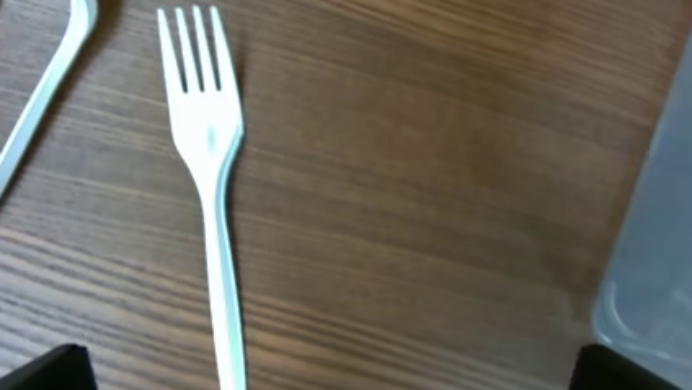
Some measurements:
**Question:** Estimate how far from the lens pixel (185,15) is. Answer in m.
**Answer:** 0.195

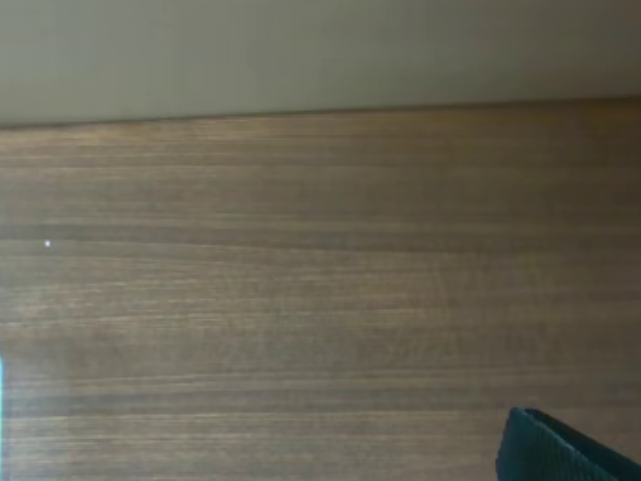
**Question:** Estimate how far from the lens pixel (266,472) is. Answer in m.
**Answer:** 0.403

